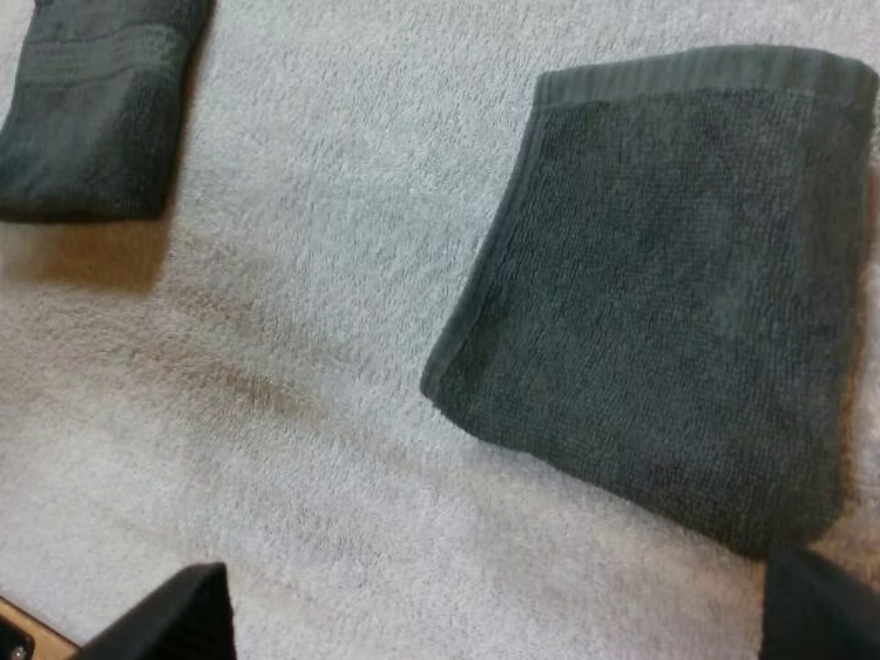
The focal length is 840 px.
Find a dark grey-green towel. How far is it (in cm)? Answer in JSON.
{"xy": [649, 336], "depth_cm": 29.5}
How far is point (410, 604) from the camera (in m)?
0.349
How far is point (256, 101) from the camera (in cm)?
44.3
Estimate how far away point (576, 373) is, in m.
0.305
